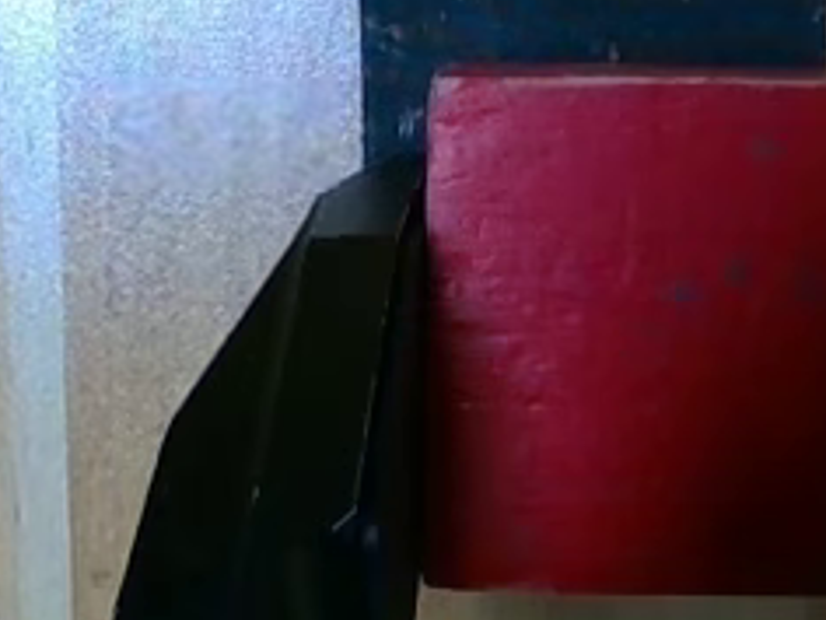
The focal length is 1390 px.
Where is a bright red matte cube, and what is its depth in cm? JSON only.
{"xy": [684, 331], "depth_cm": 11.0}
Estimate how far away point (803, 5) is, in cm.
14.5
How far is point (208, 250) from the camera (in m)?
0.142
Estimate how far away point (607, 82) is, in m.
0.111
